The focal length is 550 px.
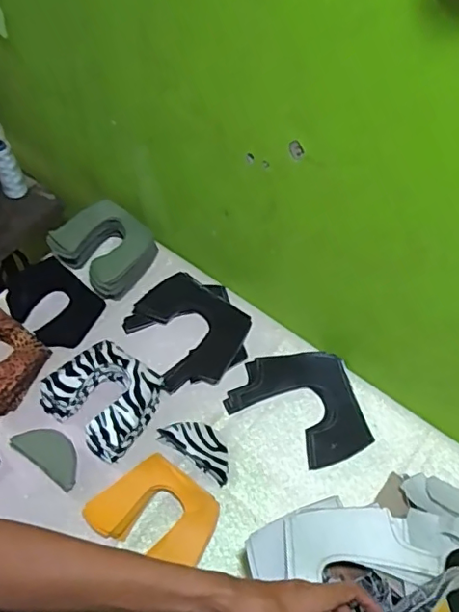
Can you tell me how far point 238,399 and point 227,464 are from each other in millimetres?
112

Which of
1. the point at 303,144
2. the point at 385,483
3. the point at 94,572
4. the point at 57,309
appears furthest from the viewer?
the point at 57,309

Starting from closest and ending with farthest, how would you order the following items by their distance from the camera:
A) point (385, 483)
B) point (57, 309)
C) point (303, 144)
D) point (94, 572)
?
point (94, 572)
point (303, 144)
point (385, 483)
point (57, 309)

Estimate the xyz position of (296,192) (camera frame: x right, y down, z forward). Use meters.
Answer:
(0.083, -0.141, 0.710)

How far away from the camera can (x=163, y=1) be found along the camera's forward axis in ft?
2.288

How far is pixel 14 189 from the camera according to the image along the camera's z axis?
1.016 metres

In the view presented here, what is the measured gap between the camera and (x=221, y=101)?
685 millimetres

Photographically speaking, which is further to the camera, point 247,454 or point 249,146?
point 247,454

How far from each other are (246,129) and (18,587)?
21.26 inches

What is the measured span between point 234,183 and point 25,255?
1.571ft

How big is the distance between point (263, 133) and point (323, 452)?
451mm

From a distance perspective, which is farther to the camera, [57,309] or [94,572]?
[57,309]

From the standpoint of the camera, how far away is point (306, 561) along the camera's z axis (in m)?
0.618

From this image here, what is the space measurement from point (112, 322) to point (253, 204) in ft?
0.998

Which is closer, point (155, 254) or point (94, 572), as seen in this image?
point (94, 572)

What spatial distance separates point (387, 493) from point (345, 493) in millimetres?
57

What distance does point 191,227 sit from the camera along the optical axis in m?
0.919

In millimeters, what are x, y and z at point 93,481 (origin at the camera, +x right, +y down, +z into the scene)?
(-191, 246, 748)

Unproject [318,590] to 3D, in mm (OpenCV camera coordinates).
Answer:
(82, 261, 492)

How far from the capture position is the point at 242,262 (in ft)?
2.896

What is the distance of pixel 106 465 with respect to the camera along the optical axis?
0.769 metres

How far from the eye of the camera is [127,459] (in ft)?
2.575

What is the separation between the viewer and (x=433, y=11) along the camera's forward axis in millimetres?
468
